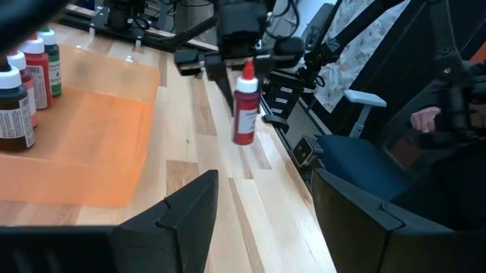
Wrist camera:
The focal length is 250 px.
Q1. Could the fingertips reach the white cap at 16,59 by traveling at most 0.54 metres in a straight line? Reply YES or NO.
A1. YES.

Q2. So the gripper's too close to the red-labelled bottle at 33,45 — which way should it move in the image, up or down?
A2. Down.

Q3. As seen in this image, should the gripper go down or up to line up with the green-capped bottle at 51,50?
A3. Up.

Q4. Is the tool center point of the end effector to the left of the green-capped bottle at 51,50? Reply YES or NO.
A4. NO.

